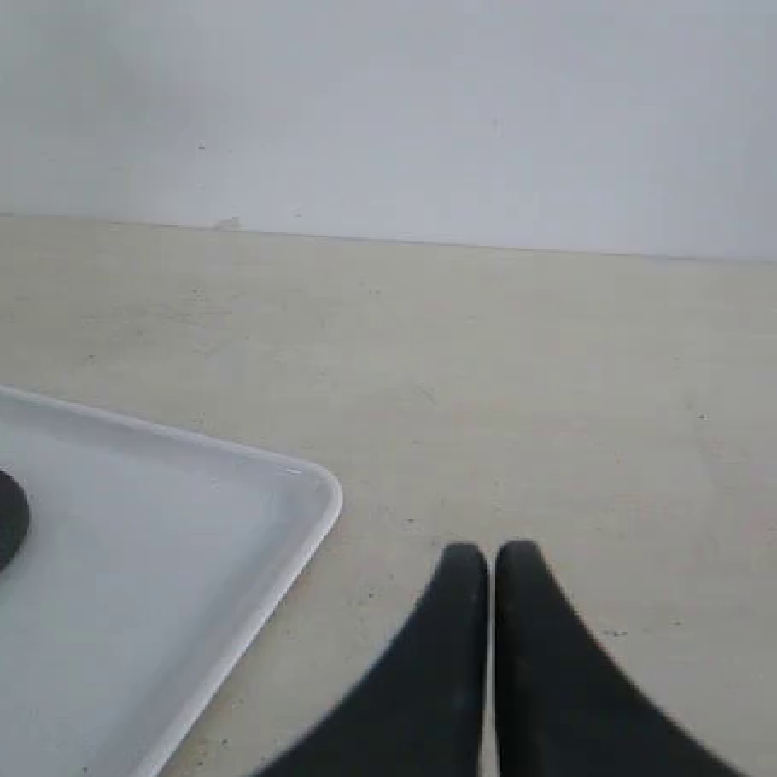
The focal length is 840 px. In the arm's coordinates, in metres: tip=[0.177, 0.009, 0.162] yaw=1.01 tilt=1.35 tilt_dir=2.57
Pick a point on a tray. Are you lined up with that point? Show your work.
Tray: pixel (164, 564)
Spot straight below the gripper: below the image
Offset right in the image ≈ -0.135 m
Offset up in the image ≈ 0.177 m
Image right, in the arm's axes = (cos(yaw), sin(yaw)) = (cos(1.01), sin(1.01)) = (0.532, 0.847)
Image up, in the arm's axes = (-sin(yaw), cos(yaw)) = (-0.847, 0.532)
Move = offset right · image right + offset up · image up = -0.135 · (0.532, 0.847) + 0.177 · (-0.847, 0.532) = (-0.222, -0.020) m
New position = tip + move = (0.177, 0.009) + (-0.222, -0.020) = (-0.045, -0.011) m
Length of the move = √((-0.222)² + (-0.020)²) = 0.223 m
Lined up (within 0.02 m)? 0.223 ≥ 0.02, so no
